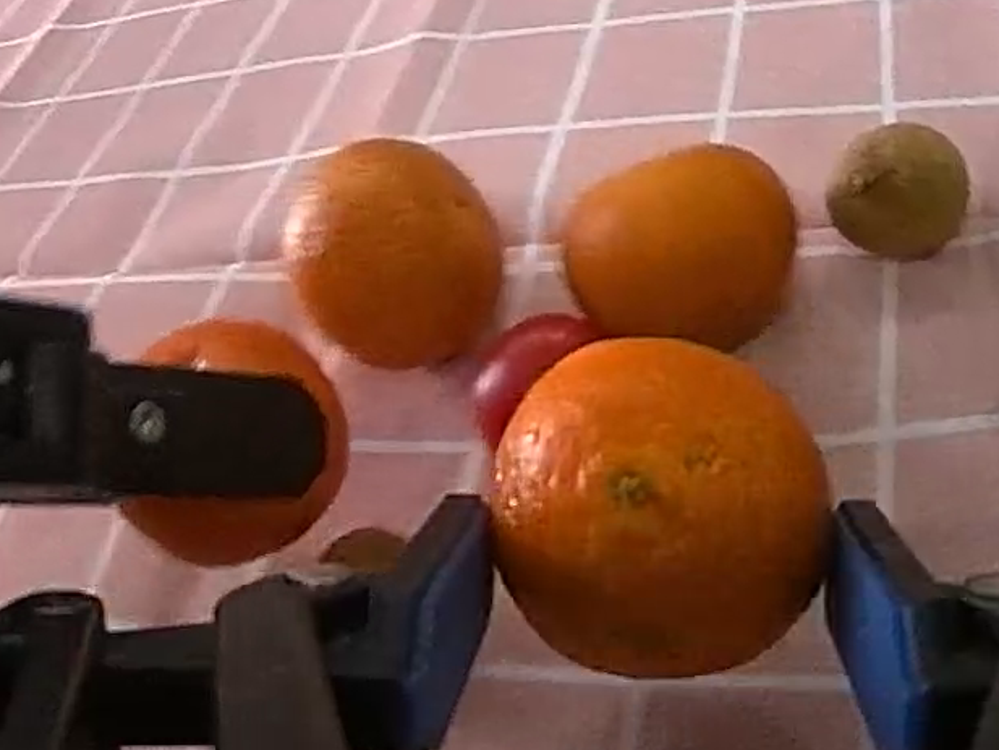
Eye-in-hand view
Which side of the kiwi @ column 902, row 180 would you tap to send it away from the middle of the picture, right or left?
=> Left.
After spinning the image half a turn, is the kiwi on the left-hand side?
=> Yes.
